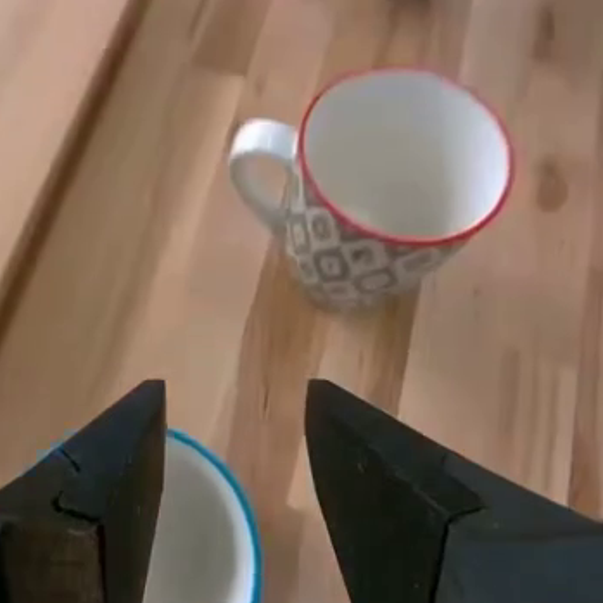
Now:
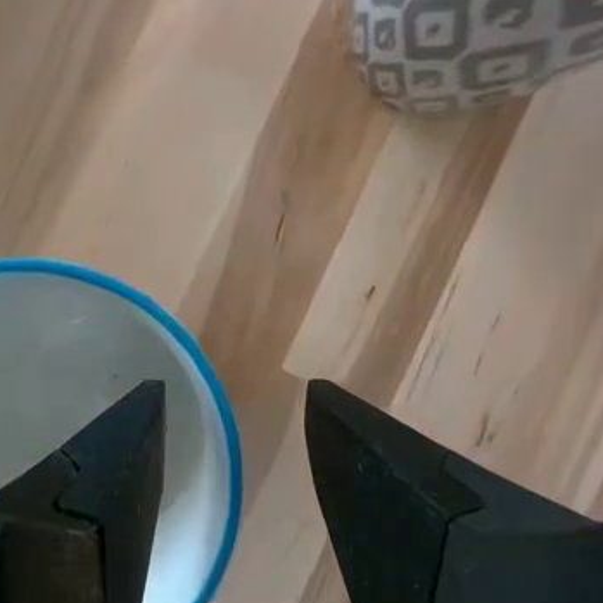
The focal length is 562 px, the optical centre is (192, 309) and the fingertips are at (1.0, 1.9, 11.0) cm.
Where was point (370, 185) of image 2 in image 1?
[324, 364]
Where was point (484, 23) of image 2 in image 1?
[354, 261]
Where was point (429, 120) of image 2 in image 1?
[353, 315]
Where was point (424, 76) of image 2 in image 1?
[335, 290]
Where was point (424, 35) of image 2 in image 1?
[326, 269]
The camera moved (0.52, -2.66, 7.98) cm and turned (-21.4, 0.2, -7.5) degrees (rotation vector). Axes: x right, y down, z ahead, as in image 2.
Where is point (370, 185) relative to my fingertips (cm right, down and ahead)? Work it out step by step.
In image 1: (324, 364)
Lens distortion: small
Without the rotation = (324, 364) rotated by (21.4, -0.2, 7.5) degrees = (331, 168)
Disparity in x = 331 - 370 = -39 px
Pixels from centre = 331 - 192 = 139 px
Depth = (focal length · move right - pixels from centre · move ahead) / disparity = (562 · 0.52 - 139 · 7.98) / (-39) = (292.24 - 1109.22) / (-39) = -816.98 / (-39) = 20.9 cm
Right of the camera = (x - centre x) · depth / focal length = (370 - 192) · 20.9 / 562 = 6.6 cm
Down from the camera = (y - centre y) · depth / focal length = (185 - 309) · 20.9 / 562 = -4.6 cm
Offset = (right, down, depth) - fingertips = (6.6, -4.6, 20.9) - (1.0, 1.9, 11.0) = (5.6, -6.5, 9.9) cm
Between the fingers? no
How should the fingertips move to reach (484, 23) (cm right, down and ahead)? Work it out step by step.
In image 1: (354, 261)
Lens distortion: small
Without the rotation = (354, 261) rotated by (21.4, -0.2, 7.5) degrees = (389, 58)
Disparity in x = 389 - 484 = -95 px
Pixels from centre = 389 - 192 = 197 px
Depth = (focal length · move right - pixels from centre · move ahead) / disparity = (562 · 0.52 - 197 · 7.98) / (-95) = (292.24 - 1572.06) / (-95) = -1279.82 / (-95) = 13.5 cm
Right of the camera ≈ 7.1 cm
Down from the camera ≈ -7.0 cm
Offset = (right, down, depth) - fingertips = (7.1, -7.0, 13.5) - (1.0, 1.9, 11.0) = (6.1, -8.9, 2.5) cm
Between the fingers? no
